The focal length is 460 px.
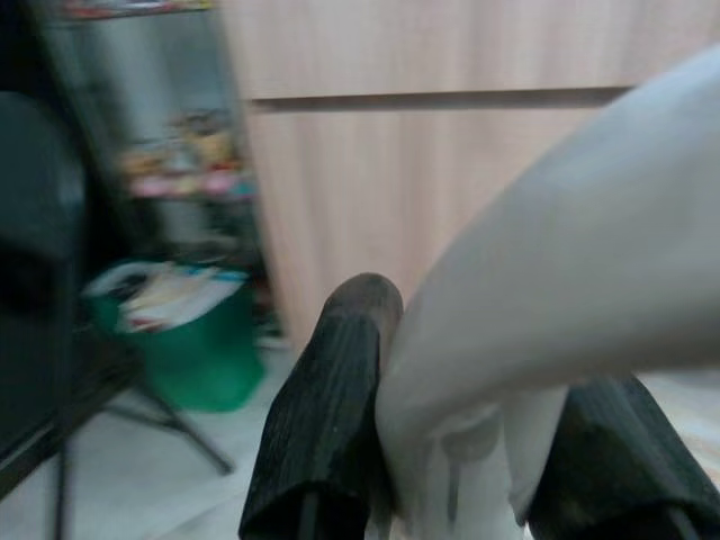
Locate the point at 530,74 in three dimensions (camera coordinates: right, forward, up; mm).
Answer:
(186, 497, 210)

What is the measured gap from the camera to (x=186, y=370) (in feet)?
3.054

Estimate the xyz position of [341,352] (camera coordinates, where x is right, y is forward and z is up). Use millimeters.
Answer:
(-3, 67, -13)

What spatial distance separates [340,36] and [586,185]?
21.02 inches

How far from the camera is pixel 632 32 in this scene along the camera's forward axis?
45.3cm

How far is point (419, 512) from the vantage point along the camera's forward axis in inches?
2.60

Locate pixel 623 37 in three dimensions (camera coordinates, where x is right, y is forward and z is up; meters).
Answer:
(0.265, 0.457, 0.231)

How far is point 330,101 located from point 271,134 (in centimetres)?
9.6

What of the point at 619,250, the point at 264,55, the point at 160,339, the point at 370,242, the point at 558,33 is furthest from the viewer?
the point at 160,339

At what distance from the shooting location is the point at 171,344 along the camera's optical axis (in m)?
0.893

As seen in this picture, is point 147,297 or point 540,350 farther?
point 147,297

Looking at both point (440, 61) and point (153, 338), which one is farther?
point (153, 338)

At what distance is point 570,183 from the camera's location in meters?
0.060

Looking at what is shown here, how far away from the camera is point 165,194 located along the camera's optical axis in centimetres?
100.4

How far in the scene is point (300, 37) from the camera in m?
0.536

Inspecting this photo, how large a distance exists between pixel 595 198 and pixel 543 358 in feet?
0.071

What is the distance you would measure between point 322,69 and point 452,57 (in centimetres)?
15.6

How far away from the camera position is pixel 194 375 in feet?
3.080

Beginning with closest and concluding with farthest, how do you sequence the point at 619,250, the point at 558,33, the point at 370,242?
the point at 619,250 < the point at 558,33 < the point at 370,242

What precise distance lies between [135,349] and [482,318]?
30.71 inches

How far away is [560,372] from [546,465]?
1.6 cm

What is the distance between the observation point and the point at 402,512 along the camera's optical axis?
0.067 metres
